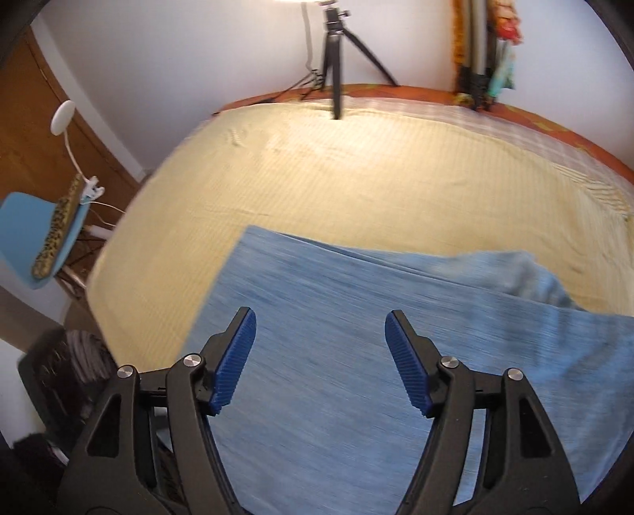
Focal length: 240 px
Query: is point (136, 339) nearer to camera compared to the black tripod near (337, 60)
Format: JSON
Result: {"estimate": true}
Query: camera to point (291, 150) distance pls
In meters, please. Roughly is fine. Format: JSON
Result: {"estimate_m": 0.35}
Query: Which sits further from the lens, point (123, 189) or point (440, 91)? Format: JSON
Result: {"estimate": "point (123, 189)"}
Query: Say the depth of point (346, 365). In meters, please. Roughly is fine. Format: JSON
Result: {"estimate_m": 0.17}
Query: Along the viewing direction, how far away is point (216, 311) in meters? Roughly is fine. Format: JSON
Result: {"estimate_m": 0.23}
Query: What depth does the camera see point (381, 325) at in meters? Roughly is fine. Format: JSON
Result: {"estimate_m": 0.18}
